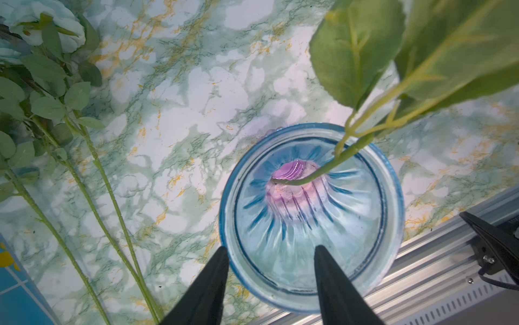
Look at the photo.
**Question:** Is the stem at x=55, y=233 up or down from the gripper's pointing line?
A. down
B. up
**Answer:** A. down

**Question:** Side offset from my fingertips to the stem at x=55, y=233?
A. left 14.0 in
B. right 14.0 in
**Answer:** A. left 14.0 in

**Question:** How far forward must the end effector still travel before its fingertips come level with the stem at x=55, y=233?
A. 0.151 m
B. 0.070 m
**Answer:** A. 0.151 m

